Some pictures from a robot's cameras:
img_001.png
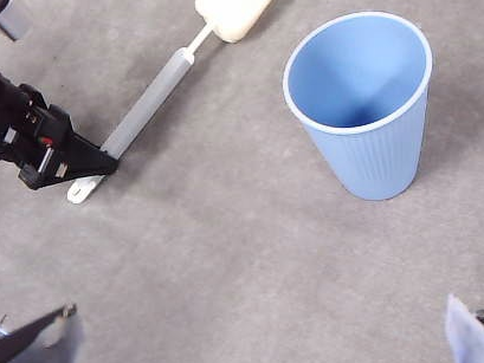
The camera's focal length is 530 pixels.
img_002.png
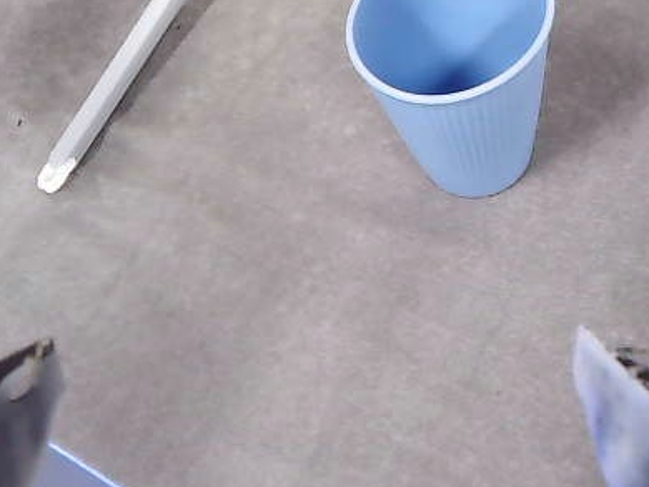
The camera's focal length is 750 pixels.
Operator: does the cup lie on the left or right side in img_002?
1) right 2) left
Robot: 1
